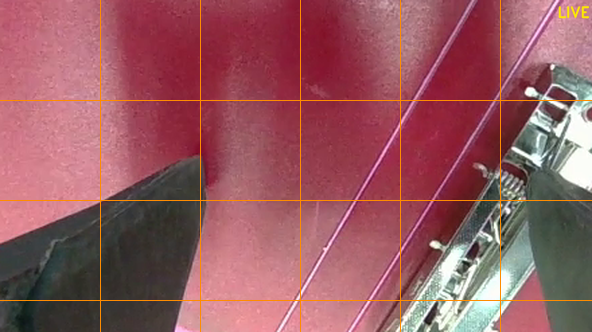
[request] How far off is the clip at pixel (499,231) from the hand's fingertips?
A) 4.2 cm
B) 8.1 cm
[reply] A
